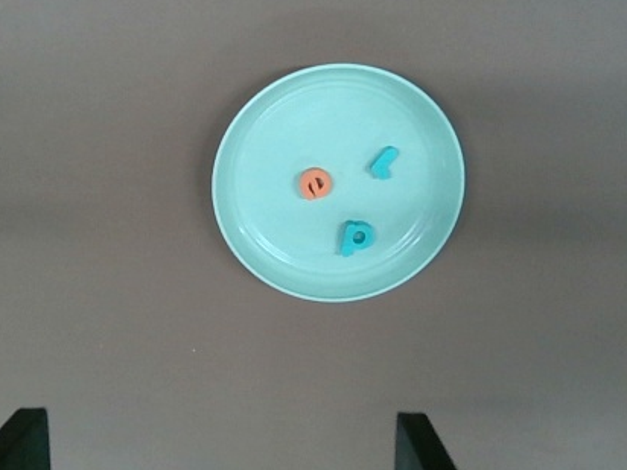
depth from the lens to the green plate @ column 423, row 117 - 0.460 meters.
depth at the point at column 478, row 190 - 0.501 meters.
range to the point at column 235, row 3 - 0.432 meters.
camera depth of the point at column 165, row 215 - 0.496 meters.
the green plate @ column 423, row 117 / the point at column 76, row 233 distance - 0.307 meters.
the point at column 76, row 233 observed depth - 0.499 meters.
